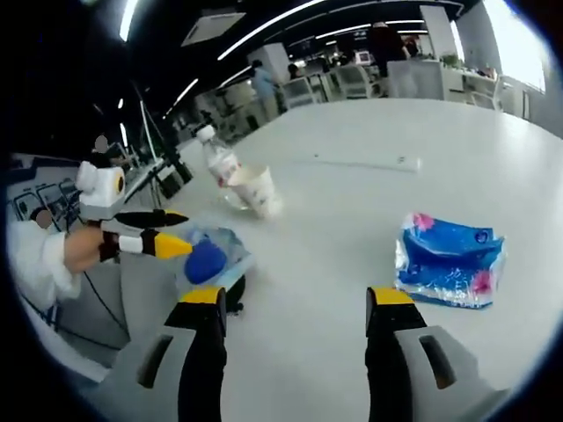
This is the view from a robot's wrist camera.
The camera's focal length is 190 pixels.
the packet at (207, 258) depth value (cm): 24.3
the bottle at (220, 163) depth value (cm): 30.1
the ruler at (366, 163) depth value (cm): 34.4
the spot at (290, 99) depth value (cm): 266.3
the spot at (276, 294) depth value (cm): 20.8
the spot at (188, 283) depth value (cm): 22.2
